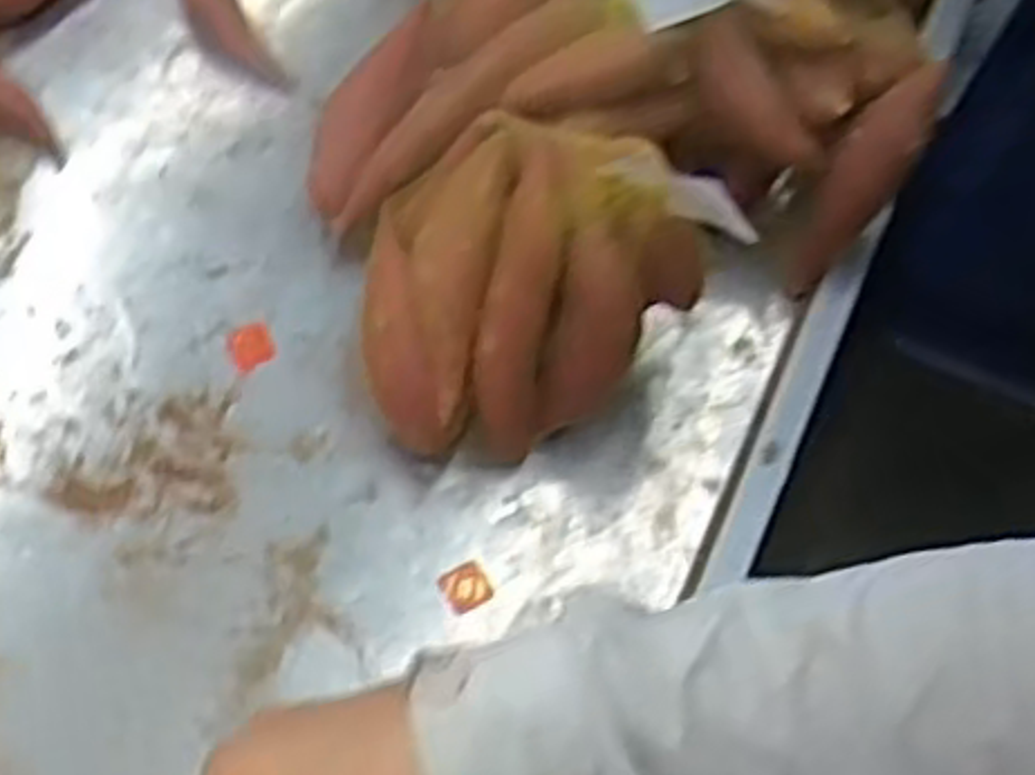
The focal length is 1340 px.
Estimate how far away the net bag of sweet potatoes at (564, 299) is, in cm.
64.0
